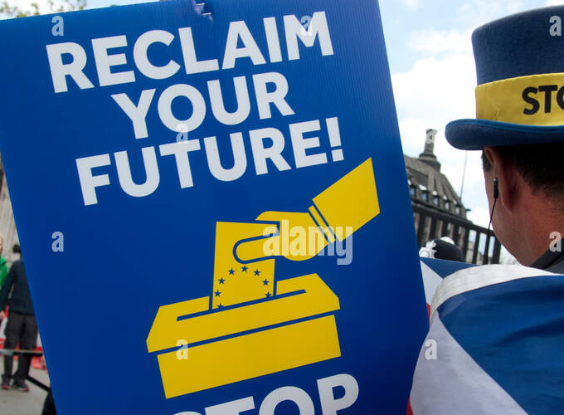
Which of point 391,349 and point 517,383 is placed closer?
point 517,383

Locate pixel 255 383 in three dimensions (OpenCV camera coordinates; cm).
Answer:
(-5, 33, 126)

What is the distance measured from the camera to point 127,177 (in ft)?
4.17

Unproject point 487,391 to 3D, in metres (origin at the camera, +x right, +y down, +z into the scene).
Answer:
(0.27, 0.24, 0.87)

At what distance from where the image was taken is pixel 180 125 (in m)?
1.32

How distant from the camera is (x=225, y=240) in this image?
1278mm

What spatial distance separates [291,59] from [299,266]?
411mm

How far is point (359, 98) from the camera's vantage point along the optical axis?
1.38 metres

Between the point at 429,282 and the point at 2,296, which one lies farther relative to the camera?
the point at 2,296

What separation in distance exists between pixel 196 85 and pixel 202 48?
0.07 m

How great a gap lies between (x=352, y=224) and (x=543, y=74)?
441 millimetres

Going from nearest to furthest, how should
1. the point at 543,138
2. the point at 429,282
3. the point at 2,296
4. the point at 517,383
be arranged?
the point at 517,383
the point at 543,138
the point at 429,282
the point at 2,296

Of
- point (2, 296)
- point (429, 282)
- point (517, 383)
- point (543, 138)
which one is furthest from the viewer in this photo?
point (2, 296)

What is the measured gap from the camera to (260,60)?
4.48 ft

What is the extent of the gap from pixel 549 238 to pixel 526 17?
0.42 m

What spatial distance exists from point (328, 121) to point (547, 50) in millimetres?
424

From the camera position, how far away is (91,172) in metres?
1.26

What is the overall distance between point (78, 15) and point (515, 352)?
0.98 metres

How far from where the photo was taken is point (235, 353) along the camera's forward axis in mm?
1257

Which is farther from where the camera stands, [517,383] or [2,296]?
[2,296]

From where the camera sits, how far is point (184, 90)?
1.33m

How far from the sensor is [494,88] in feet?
4.15

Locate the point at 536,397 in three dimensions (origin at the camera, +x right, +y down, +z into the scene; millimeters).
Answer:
(333, 248, 853)
